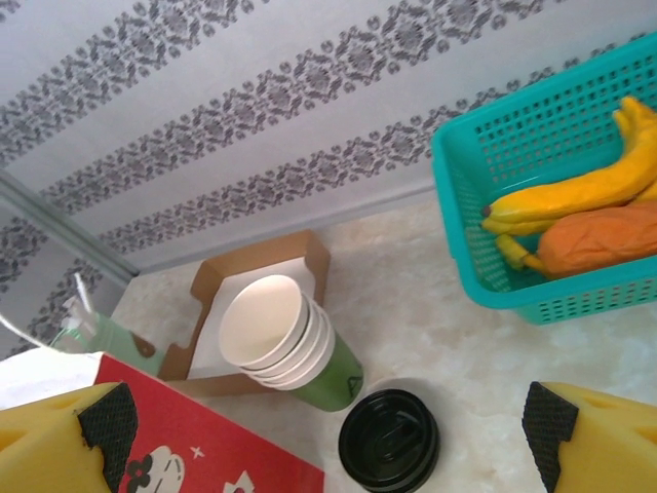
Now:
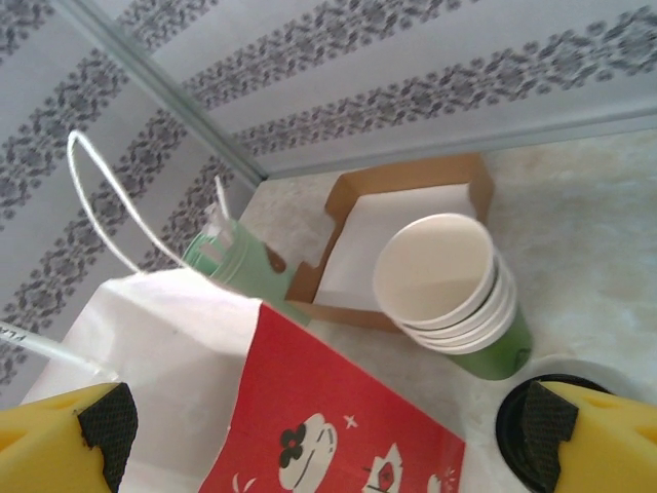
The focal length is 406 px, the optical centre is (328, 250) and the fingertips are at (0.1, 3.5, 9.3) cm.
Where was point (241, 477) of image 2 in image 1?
out of view
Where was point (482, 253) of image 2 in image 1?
[295, 298]
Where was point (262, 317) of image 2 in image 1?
[106, 365]
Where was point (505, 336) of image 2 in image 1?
[330, 365]
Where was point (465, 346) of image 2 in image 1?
[297, 378]
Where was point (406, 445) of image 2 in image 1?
[257, 472]
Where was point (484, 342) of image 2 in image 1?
[311, 373]
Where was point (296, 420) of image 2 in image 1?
[141, 452]
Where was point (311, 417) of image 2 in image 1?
[157, 449]
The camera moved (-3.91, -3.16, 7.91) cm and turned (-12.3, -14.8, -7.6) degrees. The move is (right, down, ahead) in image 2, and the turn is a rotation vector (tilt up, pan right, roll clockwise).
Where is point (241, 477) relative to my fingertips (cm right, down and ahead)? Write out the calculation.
In image 1: out of view, so can't triangulate
Depth by eye: about 17.3 cm
Right of the camera: about -3.8 cm
Down from the camera: about 9.8 cm
From the fingertips = (right, down, depth) - fingertips = (-3.8, 9.8, 17.3) - (0.1, 3.5, 9.3) = (-3.9, 6.3, 8.0) cm
Would closing now pinch that exact spot? no
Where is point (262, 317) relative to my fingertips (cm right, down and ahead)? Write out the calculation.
In image 1: (106, 365)
Lens distortion: small
With the camera's turn undone = (106, 365) rotated by (12.3, 14.8, 7.6) degrees = (226, 248)
Disparity in y = 248 - 317 = -69 px
Pixels from centre = 248 - 250 = -2 px
Depth = (focal length * move down - pixels from centre * move ahead) / disparity = (406 * (-3.16) - (-2) * 7.91) / (-69) = (-1282.96 - (-15.82)) / (-69) = -1267.14 / (-69) = 18.4 cm
Right of the camera = (x - centre x) * depth / focal length = (262 - 328) * 18.4 / 406 = -3.0 cm
Down from the camera = (y - centre y) * depth / focal length = (317 - 250) * 18.4 / 406 = 3.0 cm
From the fingertips = (right, down, depth) - fingertips = (-3.0, 3.0, 18.4) - (0.1, 3.5, 9.3) = (-3.1, -0.5, 9.1) cm
Would closing now pinch that exact spot? no
